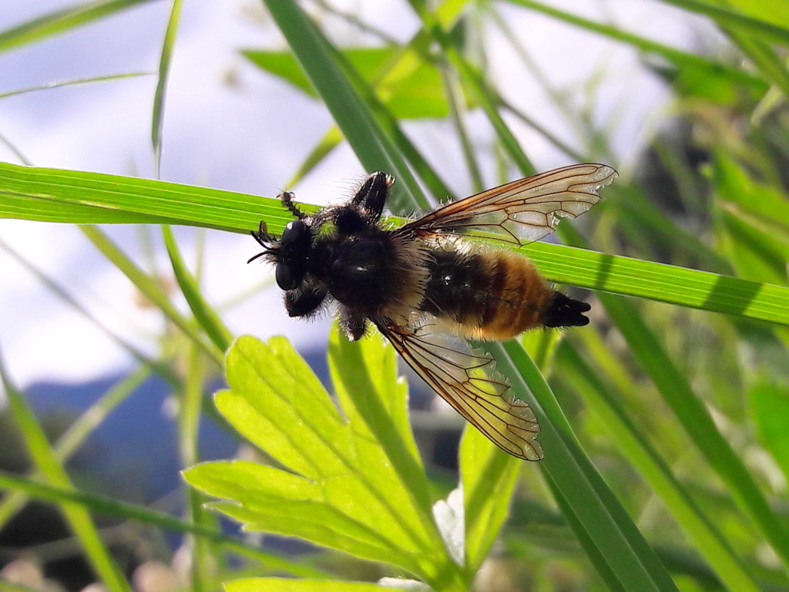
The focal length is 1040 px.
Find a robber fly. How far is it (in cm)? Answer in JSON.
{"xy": [438, 284], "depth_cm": 7.1}
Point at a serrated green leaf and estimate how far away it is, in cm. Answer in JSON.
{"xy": [321, 462], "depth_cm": 5.8}
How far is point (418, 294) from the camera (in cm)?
7.0
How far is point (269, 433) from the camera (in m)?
0.057
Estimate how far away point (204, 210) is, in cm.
5.3
